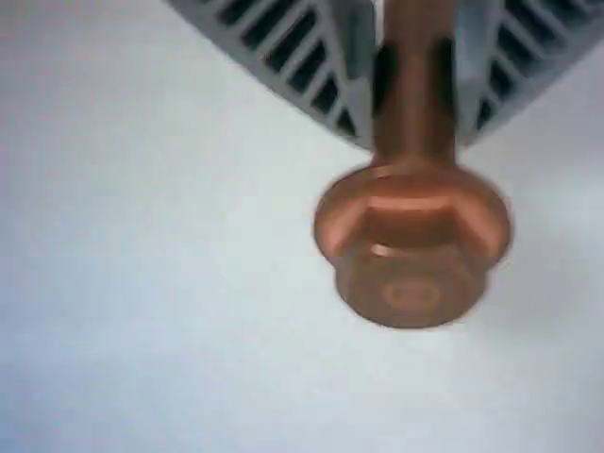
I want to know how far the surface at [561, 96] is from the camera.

15.6 cm.

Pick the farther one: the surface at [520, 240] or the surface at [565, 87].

The surface at [520, 240].

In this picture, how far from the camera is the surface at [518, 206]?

17.5 cm.

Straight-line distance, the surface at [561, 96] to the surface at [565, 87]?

0.3 cm.

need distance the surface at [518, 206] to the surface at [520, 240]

1.6 cm.

